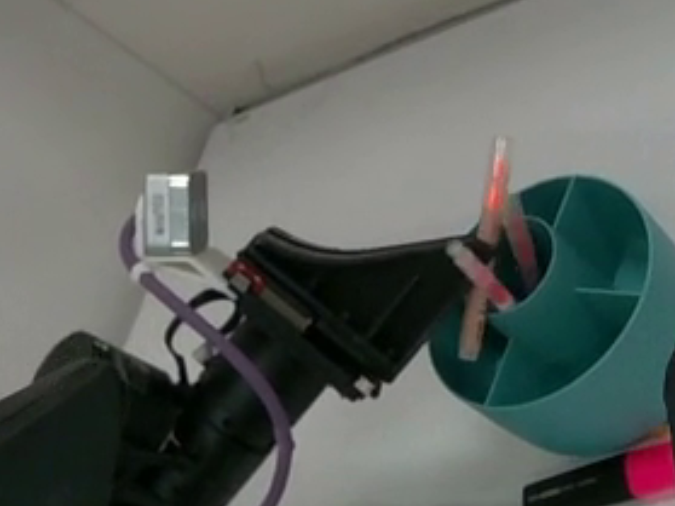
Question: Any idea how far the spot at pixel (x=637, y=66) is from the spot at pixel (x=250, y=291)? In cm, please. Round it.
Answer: 38 centimeters

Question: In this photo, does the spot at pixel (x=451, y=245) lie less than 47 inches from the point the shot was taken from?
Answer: Yes

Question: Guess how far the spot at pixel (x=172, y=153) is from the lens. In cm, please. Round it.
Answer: 116 centimeters

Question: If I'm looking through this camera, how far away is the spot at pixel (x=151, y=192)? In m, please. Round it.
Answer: 0.48 meters

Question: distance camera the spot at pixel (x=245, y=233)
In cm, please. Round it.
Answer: 97 centimeters

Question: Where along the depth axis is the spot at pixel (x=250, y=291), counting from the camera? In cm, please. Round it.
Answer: 47 centimeters

